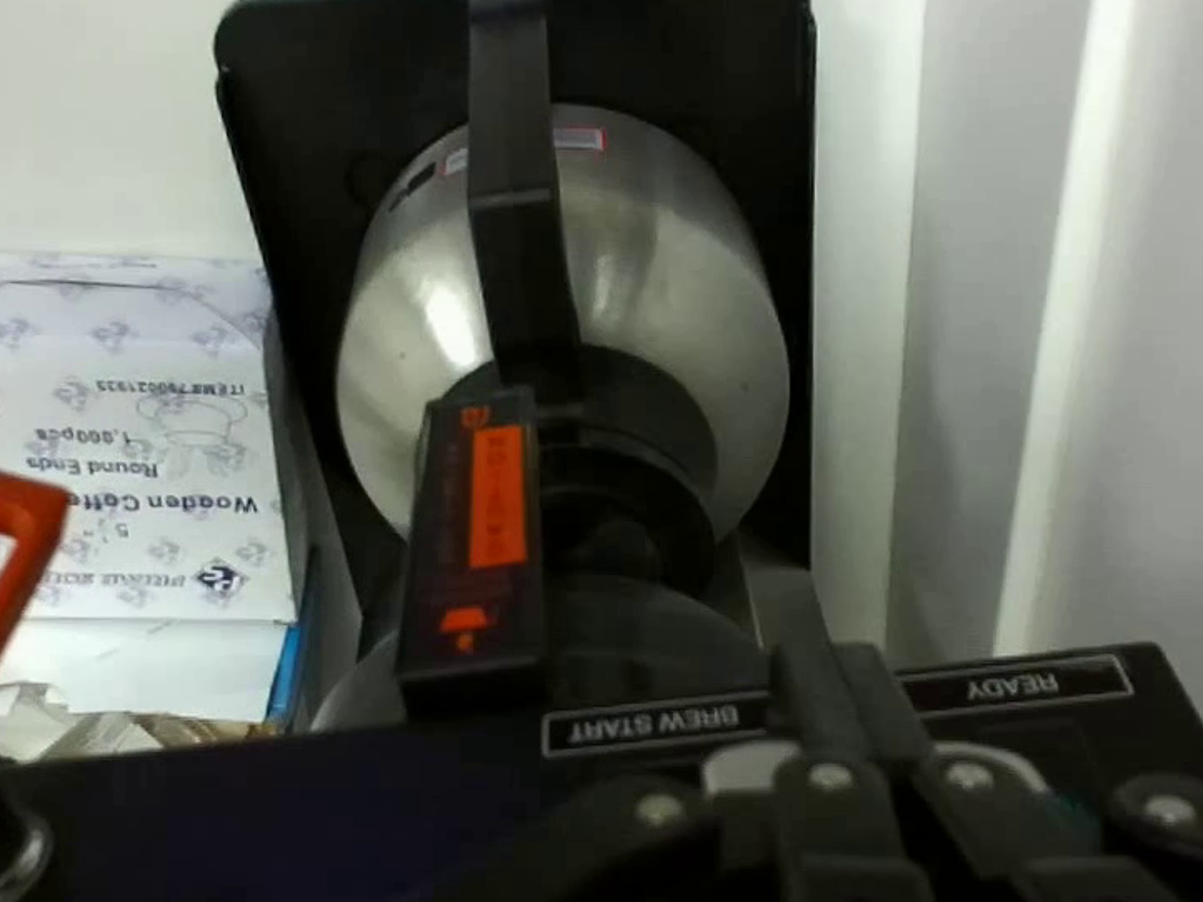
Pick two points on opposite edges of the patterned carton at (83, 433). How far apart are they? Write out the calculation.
Real span ≈ 15.8 cm
Edge pixels: (78, 618), (89, 255)
Apparent span = √((89 - 78)² + (618 - 255)²) = 363 px
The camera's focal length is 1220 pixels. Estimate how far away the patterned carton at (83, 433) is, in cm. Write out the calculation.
Depth = focal length × real span / apparent span = 1220 × 15.8 / 363 = 53.1 cm
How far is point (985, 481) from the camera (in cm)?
45.8
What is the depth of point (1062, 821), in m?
0.12
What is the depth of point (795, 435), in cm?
55.7
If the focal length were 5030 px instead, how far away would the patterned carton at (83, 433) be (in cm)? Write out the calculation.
Depth = focal length × real span / apparent span = 5030 × 15.8 / 363 = 218.9 cm
